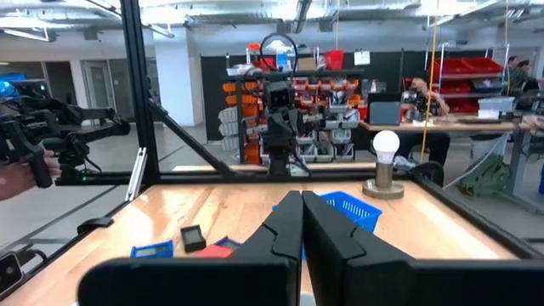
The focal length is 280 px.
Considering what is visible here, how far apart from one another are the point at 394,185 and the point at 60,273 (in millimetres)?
666

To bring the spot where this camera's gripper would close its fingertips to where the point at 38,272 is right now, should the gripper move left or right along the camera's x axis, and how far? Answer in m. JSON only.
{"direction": "left", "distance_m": 0.359}

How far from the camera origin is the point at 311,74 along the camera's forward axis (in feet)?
7.116

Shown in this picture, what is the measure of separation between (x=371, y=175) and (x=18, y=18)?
554.6cm

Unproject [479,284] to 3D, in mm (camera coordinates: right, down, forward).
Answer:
(26, 17, 35)

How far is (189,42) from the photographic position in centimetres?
455.4

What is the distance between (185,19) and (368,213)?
4.674 metres

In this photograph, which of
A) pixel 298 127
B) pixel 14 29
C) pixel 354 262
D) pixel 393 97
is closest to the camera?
pixel 354 262

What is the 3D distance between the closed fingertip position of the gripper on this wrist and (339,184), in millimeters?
645

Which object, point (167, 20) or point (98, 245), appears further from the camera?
point (167, 20)

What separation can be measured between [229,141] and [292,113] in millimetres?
2238

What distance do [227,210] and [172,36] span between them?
4.732m

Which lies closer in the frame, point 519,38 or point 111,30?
point 519,38

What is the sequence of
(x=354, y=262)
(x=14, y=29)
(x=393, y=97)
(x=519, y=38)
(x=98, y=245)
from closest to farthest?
(x=354, y=262) → (x=98, y=245) → (x=393, y=97) → (x=519, y=38) → (x=14, y=29)

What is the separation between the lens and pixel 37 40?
14.201 feet

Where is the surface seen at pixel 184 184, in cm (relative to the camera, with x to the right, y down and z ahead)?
(-24.6, 8.3, 76.7)

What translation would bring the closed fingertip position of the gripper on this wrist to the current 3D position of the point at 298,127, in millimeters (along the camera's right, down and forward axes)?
(43, -75, 476)

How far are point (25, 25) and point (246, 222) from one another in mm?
5436

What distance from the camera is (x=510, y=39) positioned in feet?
12.778

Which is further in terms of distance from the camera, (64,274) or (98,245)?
(98,245)

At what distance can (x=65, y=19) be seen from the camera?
13.567 feet

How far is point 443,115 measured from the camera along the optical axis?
2492 mm

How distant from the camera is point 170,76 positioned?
4656 millimetres

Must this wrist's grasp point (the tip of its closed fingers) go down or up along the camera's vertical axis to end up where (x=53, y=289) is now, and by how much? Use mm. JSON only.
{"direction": "down", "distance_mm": 164}

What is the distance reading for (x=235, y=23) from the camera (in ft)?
14.438

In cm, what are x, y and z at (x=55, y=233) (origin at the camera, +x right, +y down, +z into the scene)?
(-170.4, 61.8, 213.7)

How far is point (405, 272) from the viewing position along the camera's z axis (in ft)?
0.117
